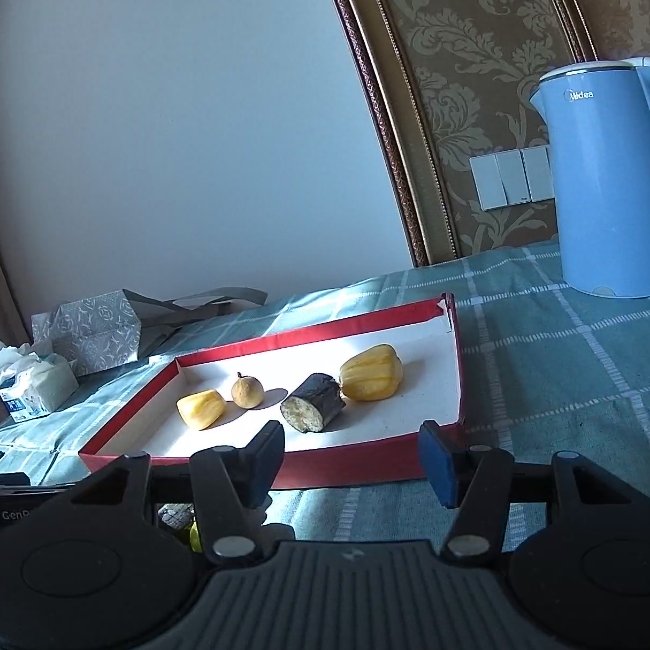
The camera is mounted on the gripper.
In this photo, the way the grey patterned bag at (107,330) must go, left or right, to reach the blue kettle at (627,219) is right.
toward the grey patterned bag at (107,330), the camera-relative depth direction for the black-skinned sugarcane chunk at (315,403): farther
In camera directions, the black-skinned sugarcane chunk at (315,403) must be moved to the blue kettle at (627,219) by 28.2 cm to the right, 15.4 cm up and 2.8 cm forward.
from the camera's view, the small round brown fruit at (247,393) is, relative to the blue kettle at (627,219), on the left.
Sliding the small round brown fruit at (247,393) over to the blue kettle at (627,219) would move it in the image in this vertical direction: up.
Toward the grey patterned bag at (107,330), the blue kettle at (627,219) must move in the image in this vertical direction: down.
toward the small round brown fruit at (247,393), the camera-relative depth direction for the grey patterned bag at (107,330): closer
